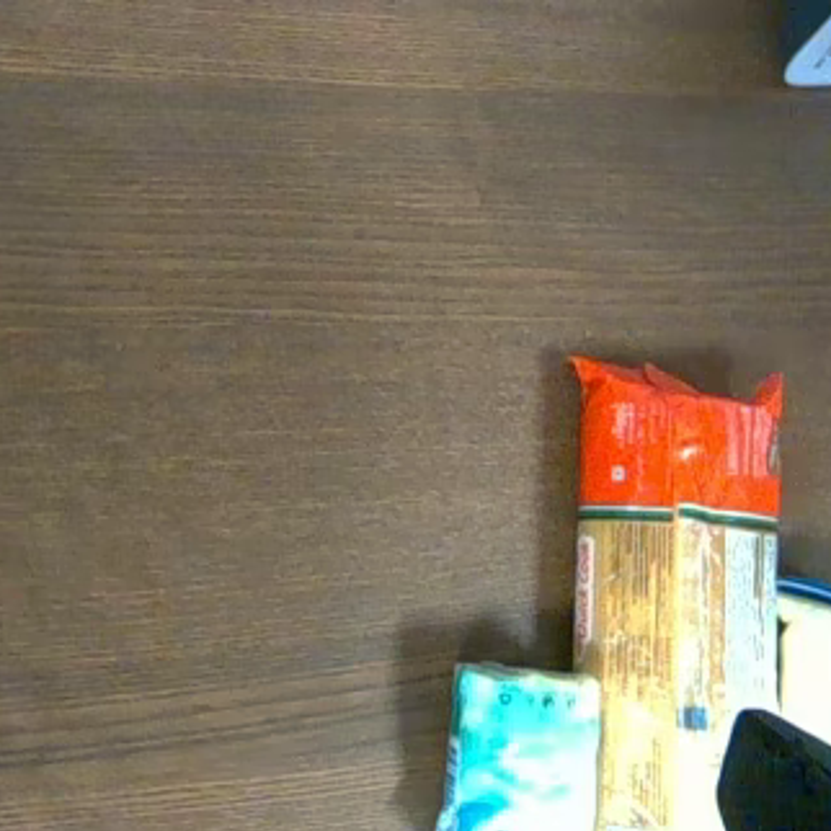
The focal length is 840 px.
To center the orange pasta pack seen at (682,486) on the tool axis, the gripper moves 0.14 metres right and 0.08 metres down.
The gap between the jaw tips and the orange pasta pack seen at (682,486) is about 0.28 metres.
